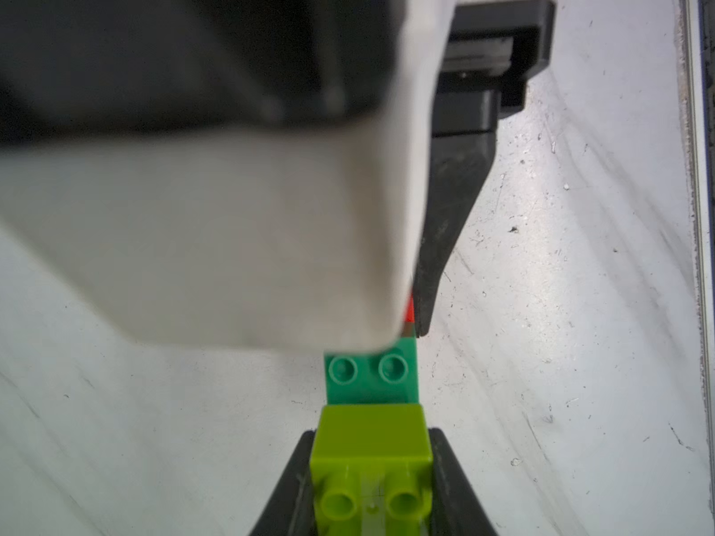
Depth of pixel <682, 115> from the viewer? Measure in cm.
approximately 18.1 centimeters
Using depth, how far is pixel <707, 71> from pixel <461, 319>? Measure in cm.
approximately 21.1 centimeters
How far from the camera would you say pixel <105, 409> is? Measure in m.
approximately 0.223 meters
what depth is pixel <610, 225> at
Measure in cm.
approximately 19.1 centimeters
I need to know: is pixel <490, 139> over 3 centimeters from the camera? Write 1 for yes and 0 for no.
1
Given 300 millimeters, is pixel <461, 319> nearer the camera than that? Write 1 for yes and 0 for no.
1
